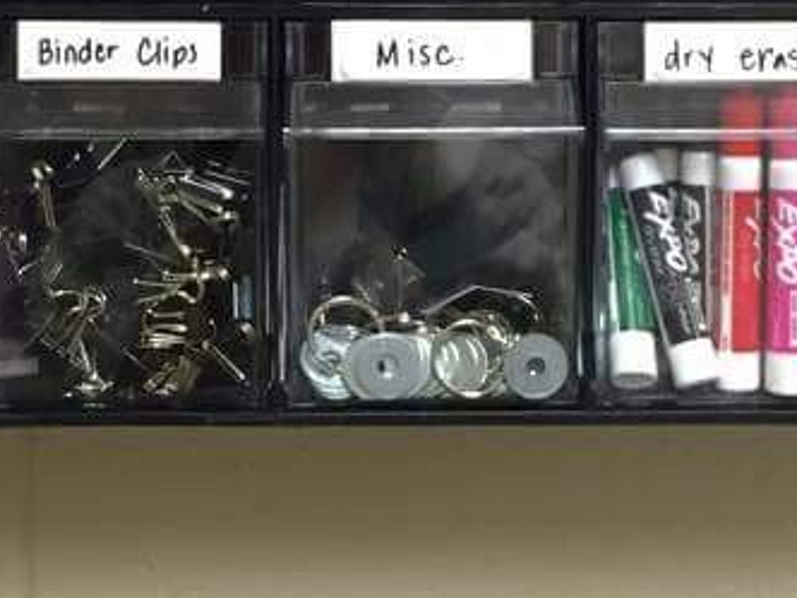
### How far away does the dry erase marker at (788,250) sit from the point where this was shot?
~39 inches

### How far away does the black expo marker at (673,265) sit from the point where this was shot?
~39 inches

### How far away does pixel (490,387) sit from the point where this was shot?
~39 inches

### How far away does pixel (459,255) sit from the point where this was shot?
~40 inches

